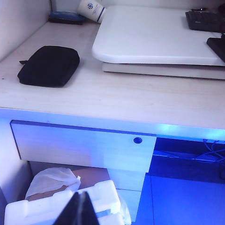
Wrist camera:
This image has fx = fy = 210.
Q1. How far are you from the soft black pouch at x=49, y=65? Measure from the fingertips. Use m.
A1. Estimated at 0.398 m.

